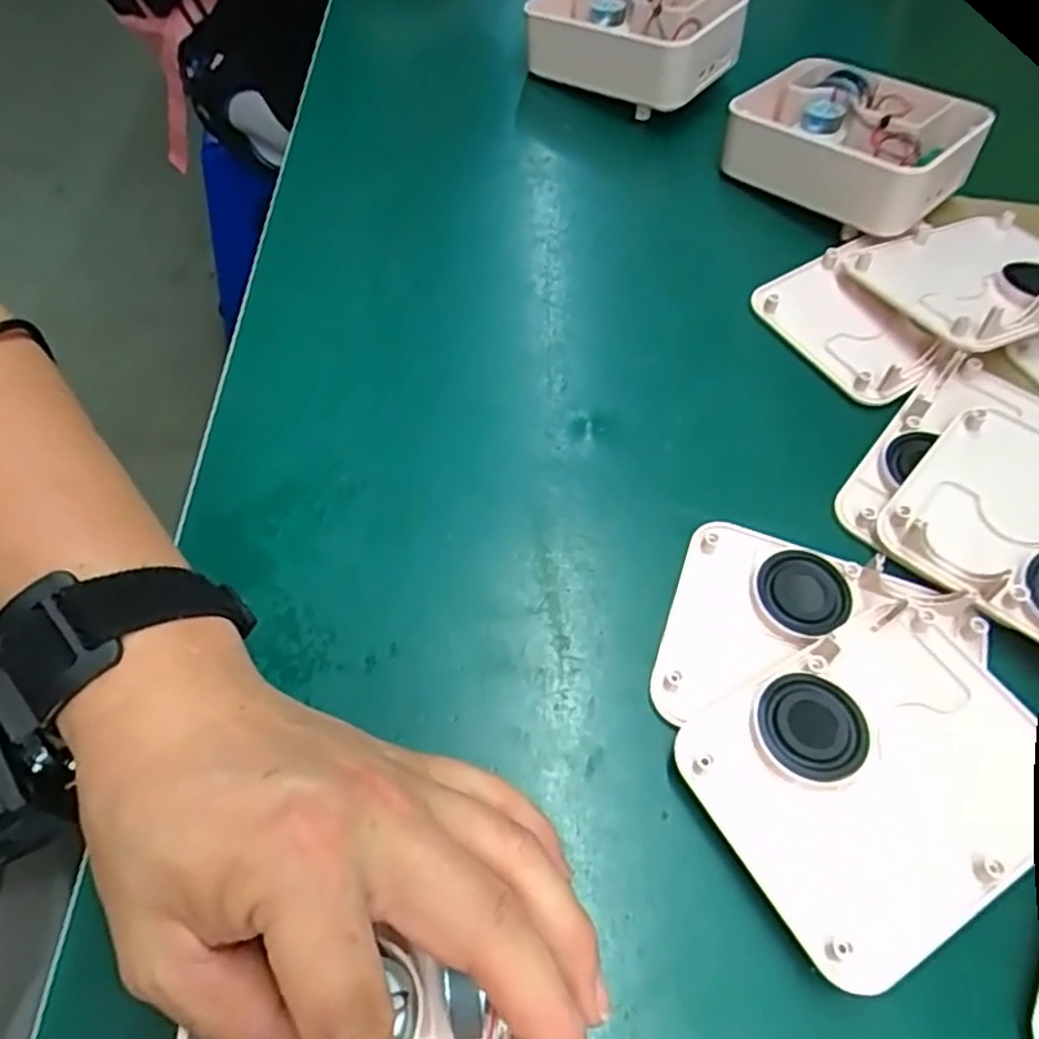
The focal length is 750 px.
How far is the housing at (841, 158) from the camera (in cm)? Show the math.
Edge pixels: (729, 104), (967, 178)
True size ≈ 15.4 cm
Apparent size = √((967 − 729)² + (178 − 104)²) = 249 px
Depth = focal length × true size / apparent size = 750 × 15.4 / 249 = 46.4 cm
